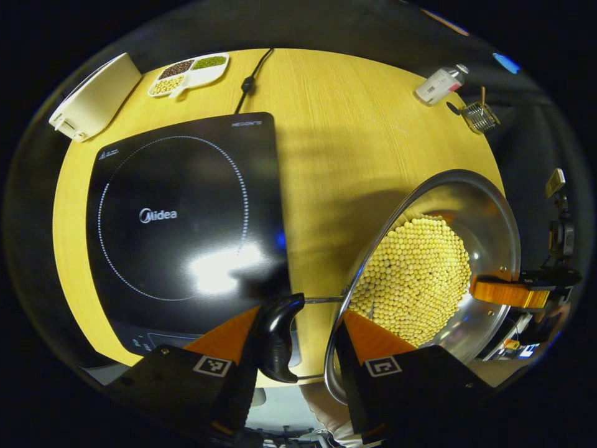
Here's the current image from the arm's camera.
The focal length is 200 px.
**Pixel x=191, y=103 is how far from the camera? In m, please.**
The distance from the camera to pixel x=191, y=103 is 0.232m.

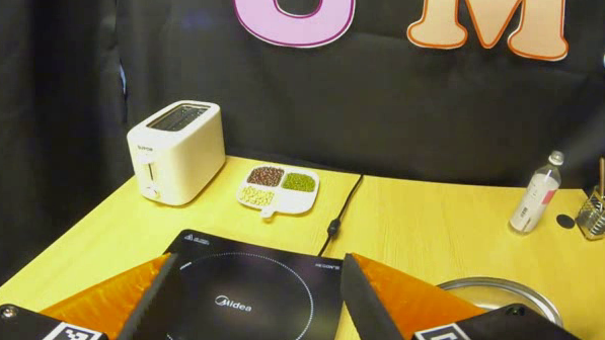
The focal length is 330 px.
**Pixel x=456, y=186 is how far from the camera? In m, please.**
The distance from the camera to pixel x=456, y=186 is 0.693m.

